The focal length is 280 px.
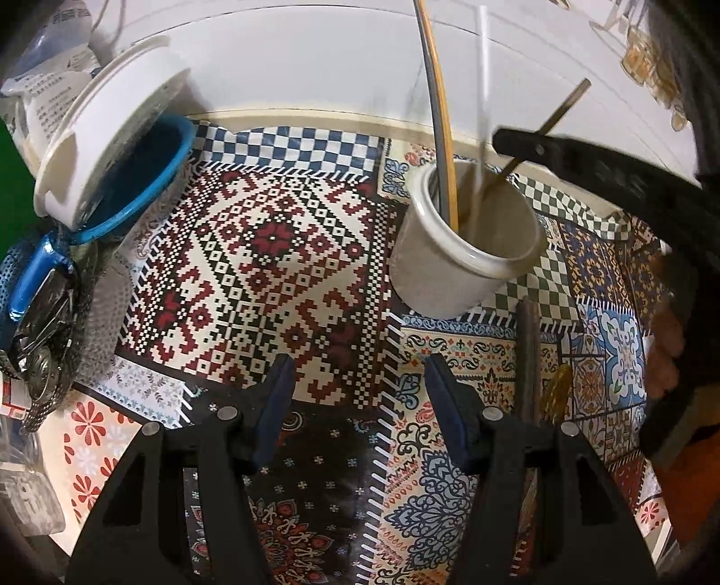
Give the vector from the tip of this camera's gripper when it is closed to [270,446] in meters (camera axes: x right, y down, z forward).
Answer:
(-0.029, 0.015, -0.055)

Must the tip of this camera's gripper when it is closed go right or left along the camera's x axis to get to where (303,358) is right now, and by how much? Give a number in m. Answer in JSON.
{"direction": "left", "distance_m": 0.040}

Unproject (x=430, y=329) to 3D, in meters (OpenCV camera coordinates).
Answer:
(0.055, 0.031, 0.209)

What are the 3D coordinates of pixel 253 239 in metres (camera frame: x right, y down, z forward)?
(-0.093, -0.044, 0.226)

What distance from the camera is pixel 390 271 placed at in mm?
218

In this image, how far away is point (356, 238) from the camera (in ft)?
0.77

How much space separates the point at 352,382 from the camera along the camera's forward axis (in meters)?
0.18

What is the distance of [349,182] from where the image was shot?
265 millimetres

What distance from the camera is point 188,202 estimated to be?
232 millimetres

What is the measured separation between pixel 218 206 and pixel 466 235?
0.22 meters

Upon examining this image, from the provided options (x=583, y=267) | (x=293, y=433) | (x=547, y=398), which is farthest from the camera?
(x=583, y=267)

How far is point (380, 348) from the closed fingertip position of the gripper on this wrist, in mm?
70

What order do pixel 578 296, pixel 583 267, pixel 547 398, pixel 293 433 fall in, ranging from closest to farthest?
pixel 293 433, pixel 547 398, pixel 578 296, pixel 583 267

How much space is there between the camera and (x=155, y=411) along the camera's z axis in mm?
150

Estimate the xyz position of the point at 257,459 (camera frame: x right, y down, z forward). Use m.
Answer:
(-0.029, 0.048, 0.064)

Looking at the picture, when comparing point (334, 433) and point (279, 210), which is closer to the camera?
point (334, 433)

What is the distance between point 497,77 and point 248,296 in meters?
0.32

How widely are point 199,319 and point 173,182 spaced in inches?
5.54

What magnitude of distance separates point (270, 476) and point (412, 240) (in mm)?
181

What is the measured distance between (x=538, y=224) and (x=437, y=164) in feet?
0.26

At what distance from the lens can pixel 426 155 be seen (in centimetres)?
27.9

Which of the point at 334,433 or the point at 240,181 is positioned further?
the point at 240,181

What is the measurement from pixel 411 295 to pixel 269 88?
26.4 cm

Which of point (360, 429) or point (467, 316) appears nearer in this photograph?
point (360, 429)

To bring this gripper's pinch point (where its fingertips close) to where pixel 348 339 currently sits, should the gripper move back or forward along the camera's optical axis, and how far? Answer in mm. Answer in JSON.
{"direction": "forward", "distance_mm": 68}

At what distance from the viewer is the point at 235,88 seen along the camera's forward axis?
225 millimetres

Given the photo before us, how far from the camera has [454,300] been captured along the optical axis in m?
0.18
